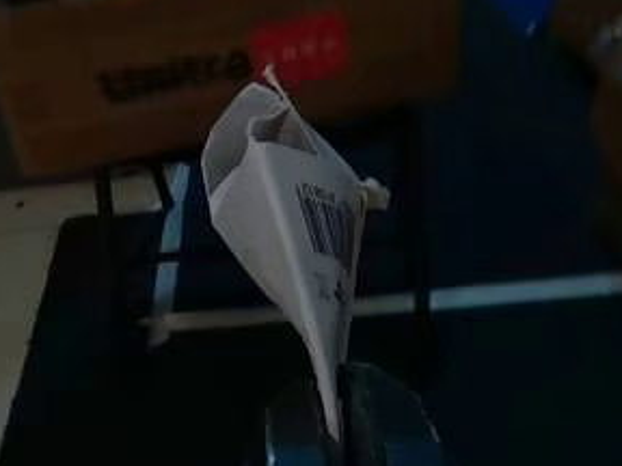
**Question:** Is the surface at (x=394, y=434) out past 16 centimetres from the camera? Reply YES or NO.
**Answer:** NO.

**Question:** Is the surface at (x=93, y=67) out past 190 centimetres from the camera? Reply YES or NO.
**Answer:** NO.

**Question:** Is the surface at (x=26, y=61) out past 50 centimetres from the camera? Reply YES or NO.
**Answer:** YES.

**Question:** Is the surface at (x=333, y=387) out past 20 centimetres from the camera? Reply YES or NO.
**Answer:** NO.

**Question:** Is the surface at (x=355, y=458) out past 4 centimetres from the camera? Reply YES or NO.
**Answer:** YES.

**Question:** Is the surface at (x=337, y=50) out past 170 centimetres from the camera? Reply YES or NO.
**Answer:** NO.

